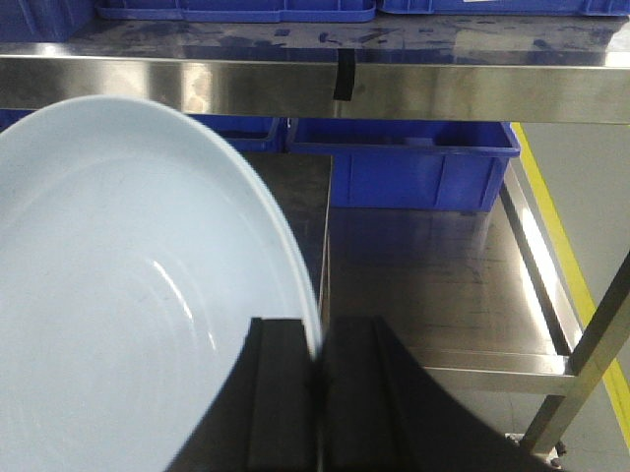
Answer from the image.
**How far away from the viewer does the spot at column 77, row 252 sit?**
approximately 177 millimeters

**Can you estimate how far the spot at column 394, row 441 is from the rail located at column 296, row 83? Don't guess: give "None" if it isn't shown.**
approximately 442 millimeters

